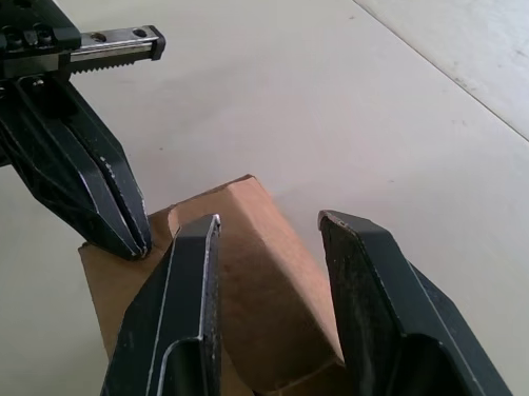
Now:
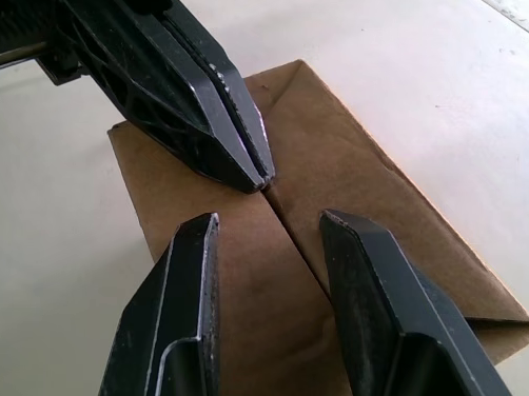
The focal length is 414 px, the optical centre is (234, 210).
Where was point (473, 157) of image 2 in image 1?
[423, 236]
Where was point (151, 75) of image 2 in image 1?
moved
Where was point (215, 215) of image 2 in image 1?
on the gripper
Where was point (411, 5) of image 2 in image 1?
[371, 76]
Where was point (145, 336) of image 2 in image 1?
on the gripper
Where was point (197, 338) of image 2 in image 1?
on the gripper
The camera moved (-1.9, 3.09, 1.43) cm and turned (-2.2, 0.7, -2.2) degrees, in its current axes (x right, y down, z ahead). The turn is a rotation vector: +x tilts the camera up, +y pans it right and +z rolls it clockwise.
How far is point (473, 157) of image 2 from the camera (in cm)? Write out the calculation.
Match in image 1: (423, 236)
Lens distortion: small
Corrected for the turn = (423, 236) rotated by (2.2, -0.7, 2.2) degrees = (416, 227)
Shift in y = 227 - 157 = 70 px
Pixels from centre = 227 - 210 = 17 px
Depth = (focal length · move down - pixels from centre · move ahead) / shift = (414 · 3.09 - 17 · 1.43) / 70 = (1279.26 - 24.31) / 70 = 1254.95 / 70 = 17.9 cm
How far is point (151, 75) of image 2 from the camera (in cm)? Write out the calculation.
Match in image 1: it moved, so can't triangulate
Depth ≈ 10.3 cm
